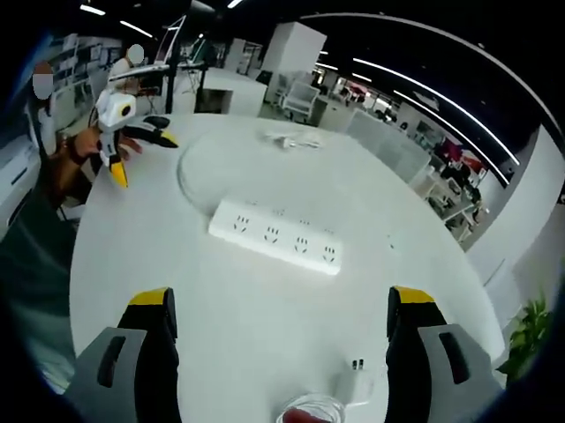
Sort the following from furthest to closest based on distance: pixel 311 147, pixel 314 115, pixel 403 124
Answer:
1. pixel 403 124
2. pixel 314 115
3. pixel 311 147

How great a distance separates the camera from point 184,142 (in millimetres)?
421

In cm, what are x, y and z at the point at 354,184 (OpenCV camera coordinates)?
(22.4, -8.1, 54.5)

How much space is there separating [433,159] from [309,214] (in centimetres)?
317.2

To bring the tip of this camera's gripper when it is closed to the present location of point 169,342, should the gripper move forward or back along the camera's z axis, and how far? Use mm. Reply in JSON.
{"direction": "back", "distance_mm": 71}

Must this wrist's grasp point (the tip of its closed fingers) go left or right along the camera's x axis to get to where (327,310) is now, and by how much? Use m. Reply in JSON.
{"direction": "right", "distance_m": 0.051}

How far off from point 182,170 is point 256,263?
24.9 cm

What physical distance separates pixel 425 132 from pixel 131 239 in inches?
199.72

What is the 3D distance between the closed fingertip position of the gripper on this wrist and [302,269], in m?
0.141

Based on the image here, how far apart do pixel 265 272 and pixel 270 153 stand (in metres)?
0.362

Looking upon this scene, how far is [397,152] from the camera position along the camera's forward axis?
99.4cm

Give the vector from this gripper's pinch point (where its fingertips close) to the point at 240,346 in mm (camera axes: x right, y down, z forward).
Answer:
(-57, 94, 32)

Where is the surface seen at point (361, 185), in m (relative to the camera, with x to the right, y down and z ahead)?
(0.258, -0.082, 0.565)

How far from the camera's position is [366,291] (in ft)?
0.869

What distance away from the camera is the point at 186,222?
256mm

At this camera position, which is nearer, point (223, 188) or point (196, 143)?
point (223, 188)

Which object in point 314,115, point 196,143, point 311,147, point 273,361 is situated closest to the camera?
point 273,361

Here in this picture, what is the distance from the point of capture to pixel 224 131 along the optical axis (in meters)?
0.533

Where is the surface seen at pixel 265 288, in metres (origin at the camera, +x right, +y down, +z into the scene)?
(-0.022, 0.101, 0.224)

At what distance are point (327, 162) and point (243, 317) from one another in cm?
53.9

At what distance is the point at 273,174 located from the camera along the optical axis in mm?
427

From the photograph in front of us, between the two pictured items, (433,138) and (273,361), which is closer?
(273,361)

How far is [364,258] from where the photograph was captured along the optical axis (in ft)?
1.048

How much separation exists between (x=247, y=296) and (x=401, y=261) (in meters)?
0.344

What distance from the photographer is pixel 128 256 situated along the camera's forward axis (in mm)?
178

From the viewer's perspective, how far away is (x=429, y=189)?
78.06 inches

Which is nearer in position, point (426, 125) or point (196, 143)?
point (196, 143)
